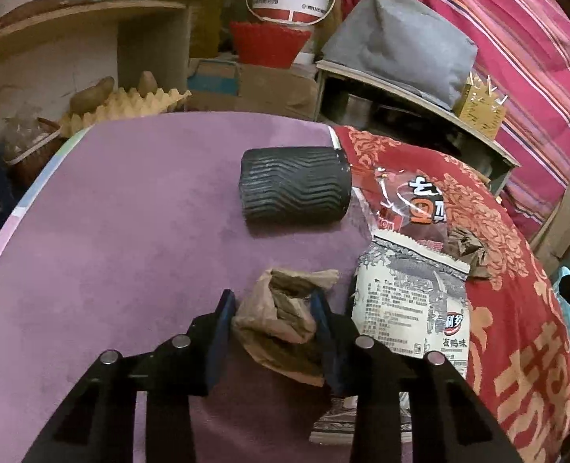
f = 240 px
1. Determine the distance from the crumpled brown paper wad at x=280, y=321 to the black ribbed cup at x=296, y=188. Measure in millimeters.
My estimate is 87 millimeters.
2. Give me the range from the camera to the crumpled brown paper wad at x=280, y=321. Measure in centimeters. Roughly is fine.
Somewhere near 10 centimeters.
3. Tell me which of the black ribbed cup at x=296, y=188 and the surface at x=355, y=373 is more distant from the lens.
I think the black ribbed cup at x=296, y=188.
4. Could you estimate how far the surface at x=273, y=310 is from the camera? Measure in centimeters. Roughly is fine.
Maybe 10 centimeters.
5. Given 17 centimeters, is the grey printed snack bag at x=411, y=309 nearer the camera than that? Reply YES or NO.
YES.
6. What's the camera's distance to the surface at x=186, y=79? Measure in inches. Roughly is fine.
21 inches from the camera.
